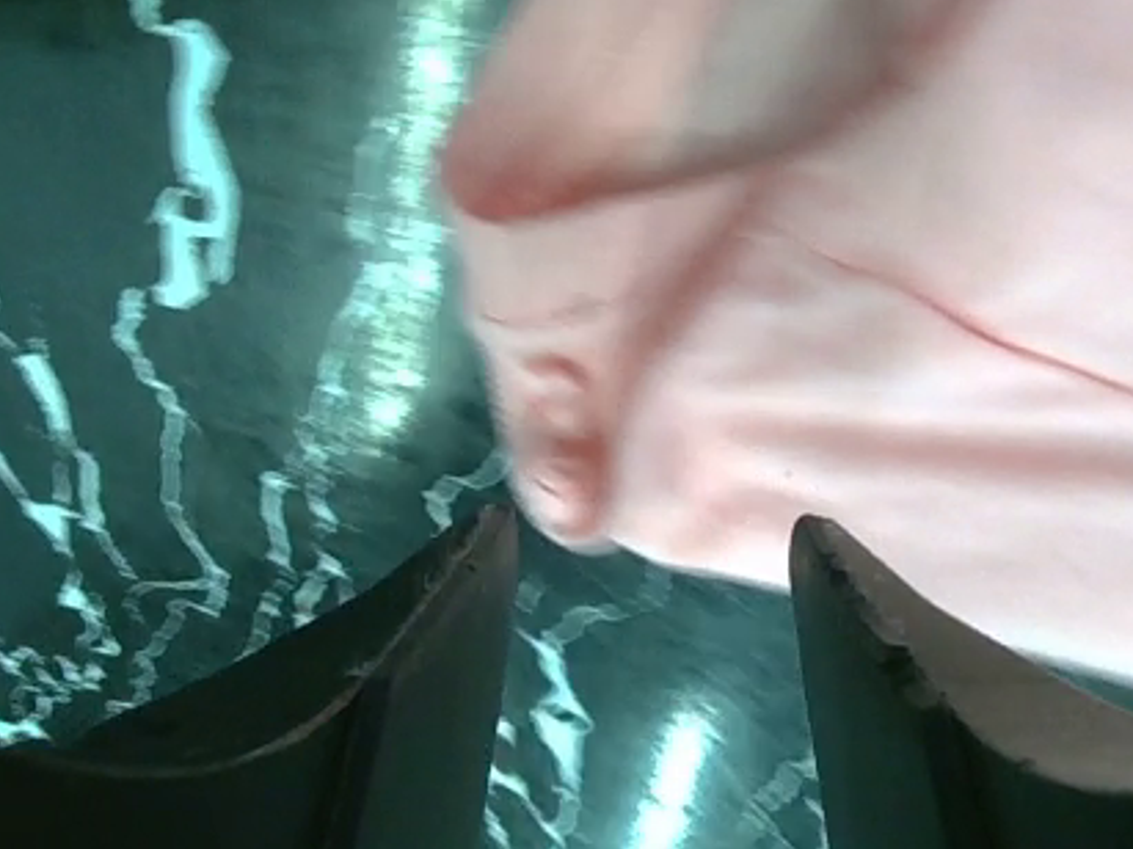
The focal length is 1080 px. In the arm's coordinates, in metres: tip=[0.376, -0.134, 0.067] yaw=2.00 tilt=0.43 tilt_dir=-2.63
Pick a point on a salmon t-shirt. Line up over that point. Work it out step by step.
Salmon t-shirt: at (1021, 183)
Spot straight below the gripper: (666, 386)
Gap right in the picture ~ 0.058 m
Gap up in the picture ~ 0.040 m
Picture right, in the arm's axes = (cos(yaw), sin(yaw)) = (cos(2.00), sin(2.00)) = (-0.416, 0.909)
Picture up, in the arm's axes = (-sin(yaw), cos(yaw)) = (-0.909, -0.416)
Move = gap right * picture right + gap up * picture up = 0.058 * (-0.416, 0.909) + 0.040 * (-0.909, -0.416) = (-0.060, 0.036) m
Goal = tip + move = (0.376, -0.134) + (-0.060, 0.036) = (0.316, -0.098) m
Distance to move = sqrt((-0.060)**2 + 0.036**2) = 0.070 m
Already lined up (within 0.02 m)? 0.070 >= 0.02, so no
